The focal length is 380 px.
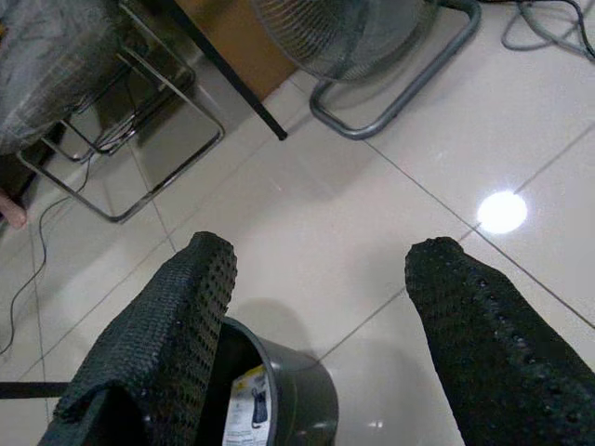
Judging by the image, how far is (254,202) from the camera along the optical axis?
2.985ft

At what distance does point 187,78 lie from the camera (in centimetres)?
126.4

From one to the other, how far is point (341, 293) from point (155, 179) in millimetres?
713

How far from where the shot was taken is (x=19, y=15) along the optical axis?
114.1 centimetres

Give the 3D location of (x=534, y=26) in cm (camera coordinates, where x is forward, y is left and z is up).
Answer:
(72.2, -45.7, 37.3)

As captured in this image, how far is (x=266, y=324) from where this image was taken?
0.769m

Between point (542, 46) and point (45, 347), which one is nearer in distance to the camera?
point (542, 46)

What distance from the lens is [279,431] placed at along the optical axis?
17.40 inches

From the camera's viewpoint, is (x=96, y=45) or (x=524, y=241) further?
(x=96, y=45)

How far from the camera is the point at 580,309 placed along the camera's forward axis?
528 millimetres

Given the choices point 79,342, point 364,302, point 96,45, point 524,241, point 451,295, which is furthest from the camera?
point 79,342

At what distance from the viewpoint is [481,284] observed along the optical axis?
71mm

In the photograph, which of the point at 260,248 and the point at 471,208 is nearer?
the point at 471,208

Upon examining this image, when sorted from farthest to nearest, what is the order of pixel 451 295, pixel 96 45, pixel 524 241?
1. pixel 96 45
2. pixel 524 241
3. pixel 451 295

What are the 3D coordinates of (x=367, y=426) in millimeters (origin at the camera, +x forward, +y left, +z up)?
(608, -115, -335)

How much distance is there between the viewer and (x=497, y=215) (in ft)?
2.078

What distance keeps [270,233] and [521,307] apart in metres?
0.795

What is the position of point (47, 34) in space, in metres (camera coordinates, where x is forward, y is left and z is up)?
(0.903, 0.597, 0.445)

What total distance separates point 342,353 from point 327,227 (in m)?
0.252

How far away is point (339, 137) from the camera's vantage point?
2.821ft

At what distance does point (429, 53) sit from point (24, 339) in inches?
55.31

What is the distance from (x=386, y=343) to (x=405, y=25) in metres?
0.580

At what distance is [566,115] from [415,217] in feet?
0.991
